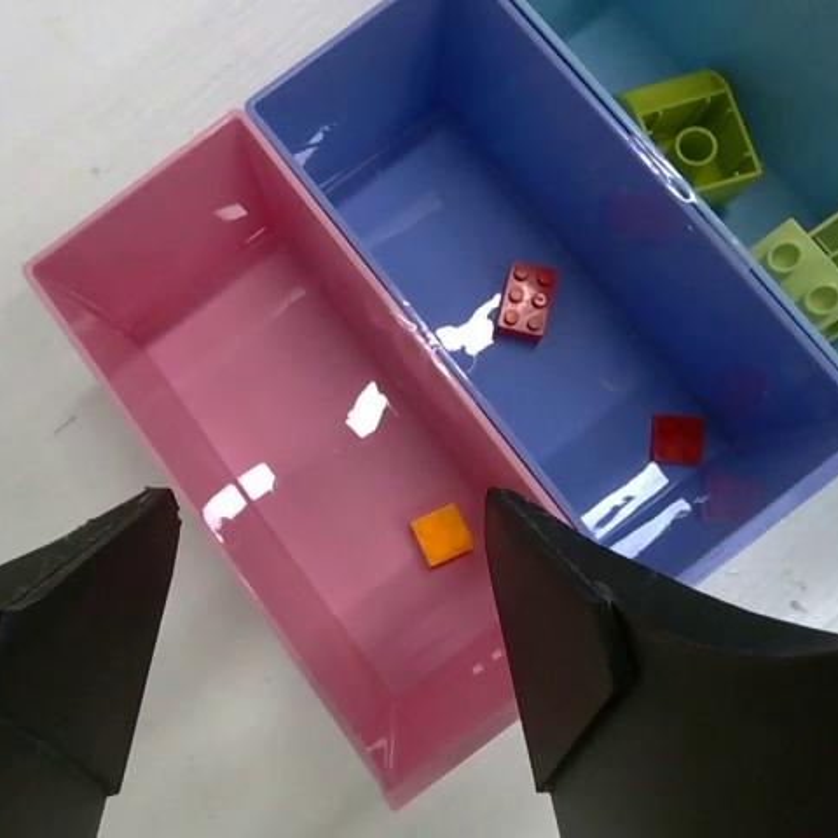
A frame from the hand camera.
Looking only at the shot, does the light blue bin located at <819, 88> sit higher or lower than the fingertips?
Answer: higher
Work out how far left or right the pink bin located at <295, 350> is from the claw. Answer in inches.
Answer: left: 0.5 inches
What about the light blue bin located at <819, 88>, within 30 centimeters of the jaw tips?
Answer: yep
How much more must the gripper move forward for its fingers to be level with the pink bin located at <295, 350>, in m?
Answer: roughly 0.093 meters
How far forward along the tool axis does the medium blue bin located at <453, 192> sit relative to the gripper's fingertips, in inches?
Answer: roughly 5.4 inches
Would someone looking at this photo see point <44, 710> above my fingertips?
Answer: nope
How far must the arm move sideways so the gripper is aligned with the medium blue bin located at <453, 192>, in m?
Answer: right: 0.042 meters
